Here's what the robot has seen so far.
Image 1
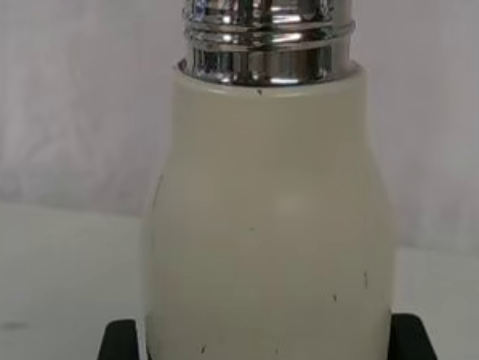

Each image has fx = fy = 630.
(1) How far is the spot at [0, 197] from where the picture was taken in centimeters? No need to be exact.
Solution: 65 centimeters
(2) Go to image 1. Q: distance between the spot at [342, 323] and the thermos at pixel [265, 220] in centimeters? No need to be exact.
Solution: 3 centimeters
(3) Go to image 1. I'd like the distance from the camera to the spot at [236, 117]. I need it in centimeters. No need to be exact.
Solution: 13 centimeters
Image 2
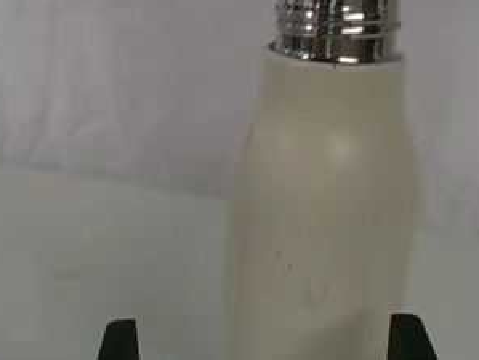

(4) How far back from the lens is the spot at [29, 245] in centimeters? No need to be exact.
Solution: 49 centimeters
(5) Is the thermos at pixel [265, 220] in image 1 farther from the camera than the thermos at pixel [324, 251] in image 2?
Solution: nope
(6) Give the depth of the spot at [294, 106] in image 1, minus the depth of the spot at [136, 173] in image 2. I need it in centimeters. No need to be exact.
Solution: -54 centimeters
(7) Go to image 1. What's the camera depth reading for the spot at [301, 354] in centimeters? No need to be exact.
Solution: 14 centimeters
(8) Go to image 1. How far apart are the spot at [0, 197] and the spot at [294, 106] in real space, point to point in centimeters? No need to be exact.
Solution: 58 centimeters
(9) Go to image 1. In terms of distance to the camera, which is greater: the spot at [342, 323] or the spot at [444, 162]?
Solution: the spot at [444, 162]
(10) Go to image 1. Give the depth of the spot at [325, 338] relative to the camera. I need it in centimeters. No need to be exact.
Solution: 14 centimeters
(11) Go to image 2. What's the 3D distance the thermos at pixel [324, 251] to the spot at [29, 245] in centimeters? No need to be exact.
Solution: 35 centimeters
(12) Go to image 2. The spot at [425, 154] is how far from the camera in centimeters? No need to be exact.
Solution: 58 centimeters
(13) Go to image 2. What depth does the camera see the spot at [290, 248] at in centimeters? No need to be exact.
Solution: 20 centimeters
